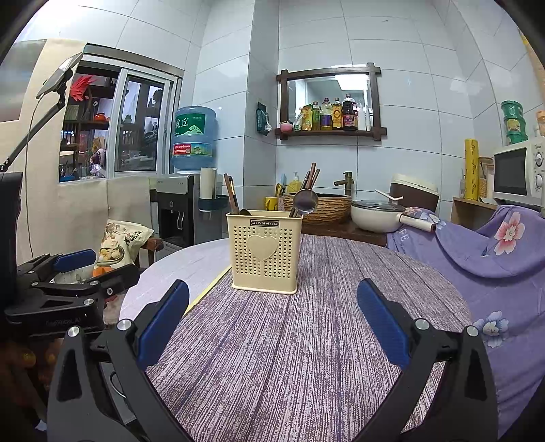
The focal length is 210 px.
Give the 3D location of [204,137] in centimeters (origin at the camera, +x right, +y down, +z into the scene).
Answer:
(-39.0, -47.3, 110.4)

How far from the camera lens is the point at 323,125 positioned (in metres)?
1.235

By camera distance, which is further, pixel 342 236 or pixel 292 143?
pixel 292 143

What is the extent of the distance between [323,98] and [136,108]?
1.277 metres

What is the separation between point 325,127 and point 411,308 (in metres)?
1.202

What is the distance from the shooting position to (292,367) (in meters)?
0.213

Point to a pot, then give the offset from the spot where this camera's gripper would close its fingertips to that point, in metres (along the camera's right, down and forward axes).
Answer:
[378,212], offset (0.461, -0.067, 0.704)

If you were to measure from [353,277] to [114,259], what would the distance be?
2.313 ft

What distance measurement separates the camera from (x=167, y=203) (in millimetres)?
1127

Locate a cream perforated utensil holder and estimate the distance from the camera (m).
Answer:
(263, 249), 0.387 m

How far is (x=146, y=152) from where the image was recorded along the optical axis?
115.3cm

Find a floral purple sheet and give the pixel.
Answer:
[503,258]

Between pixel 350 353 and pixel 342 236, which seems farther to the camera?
pixel 342 236

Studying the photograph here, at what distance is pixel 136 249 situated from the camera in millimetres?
621

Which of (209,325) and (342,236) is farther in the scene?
(342,236)

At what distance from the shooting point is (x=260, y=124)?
121.8 cm

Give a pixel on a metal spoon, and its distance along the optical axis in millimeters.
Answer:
(305,201), 384 millimeters

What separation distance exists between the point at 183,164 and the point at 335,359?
119.0 cm

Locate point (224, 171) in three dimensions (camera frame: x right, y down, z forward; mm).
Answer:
(-295, -298, 1252)

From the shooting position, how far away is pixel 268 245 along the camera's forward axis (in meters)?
0.383

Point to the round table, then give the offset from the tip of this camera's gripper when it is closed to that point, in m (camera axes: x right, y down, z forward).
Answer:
(306, 356), offset (0.044, 0.144, 0.101)

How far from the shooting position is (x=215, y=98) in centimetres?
120.7
